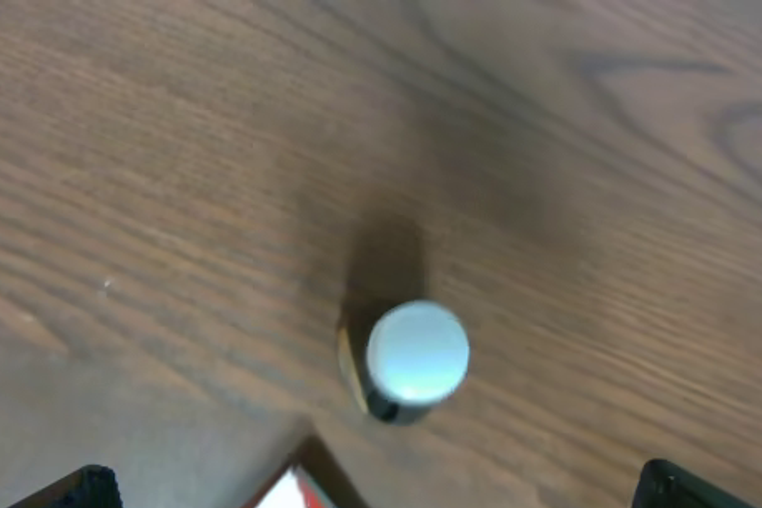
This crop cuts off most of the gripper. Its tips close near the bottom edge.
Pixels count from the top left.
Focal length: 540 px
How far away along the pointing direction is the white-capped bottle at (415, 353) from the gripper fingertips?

69 millimetres forward.

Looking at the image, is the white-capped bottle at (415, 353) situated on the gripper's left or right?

For the white-capped bottle at (415, 353), it's right.

